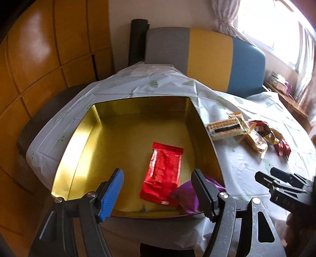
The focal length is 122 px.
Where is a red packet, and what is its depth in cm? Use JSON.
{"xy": [163, 174], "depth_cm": 19.0}
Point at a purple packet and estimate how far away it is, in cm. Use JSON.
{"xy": [188, 195], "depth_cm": 13.8}
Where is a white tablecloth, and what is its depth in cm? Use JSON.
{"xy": [246, 168], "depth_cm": 20.7}
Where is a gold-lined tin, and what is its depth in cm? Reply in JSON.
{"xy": [138, 107], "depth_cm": 32.7}
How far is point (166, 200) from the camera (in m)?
0.16
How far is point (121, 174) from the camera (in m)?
0.11
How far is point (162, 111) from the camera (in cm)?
33.9
